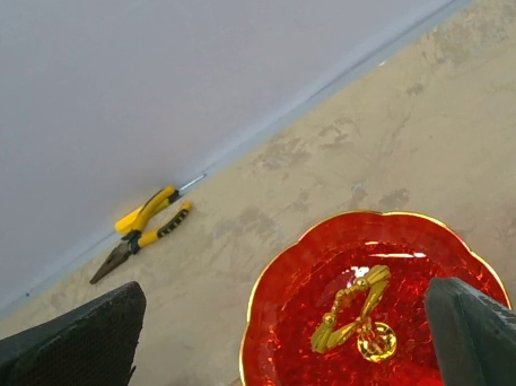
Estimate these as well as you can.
Looking at this photo, what's the depth of the gold handle in meters? Return JSON.

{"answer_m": 0.293}

Is the gold handle leftward or rightward of the gripper? Return JSON.

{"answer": "right"}

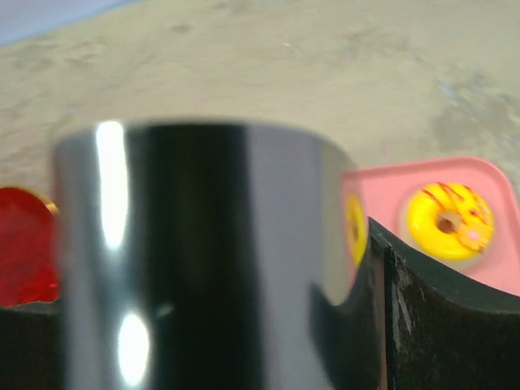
Looking at this photo, what's the depth of the doughnut at [447, 216] in meters? Return JSON.

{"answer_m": 0.285}

Is the doughnut at [447, 216] leftward or rightward of the gripper? Return JSON.

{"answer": "right"}

